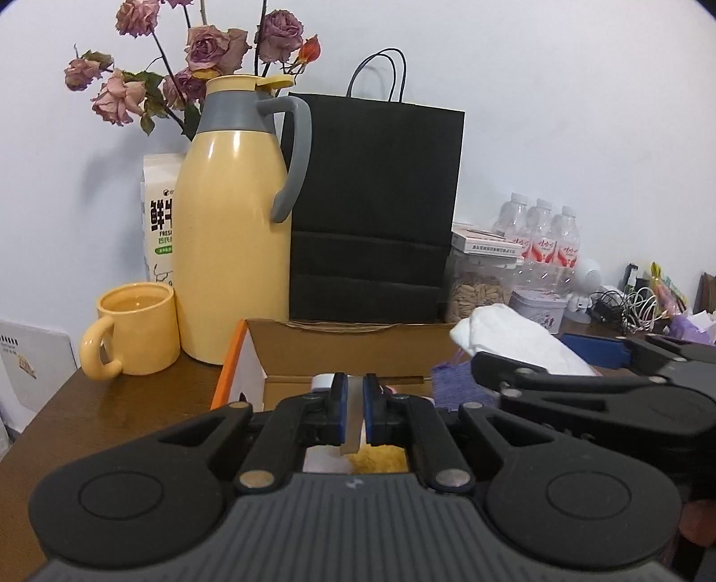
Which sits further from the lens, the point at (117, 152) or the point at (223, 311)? The point at (117, 152).
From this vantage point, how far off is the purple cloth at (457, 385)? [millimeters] 256 mm.
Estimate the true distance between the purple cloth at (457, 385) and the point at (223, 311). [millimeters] 239 mm.
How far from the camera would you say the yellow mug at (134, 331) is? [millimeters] 288 mm.
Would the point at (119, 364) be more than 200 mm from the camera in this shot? Yes.
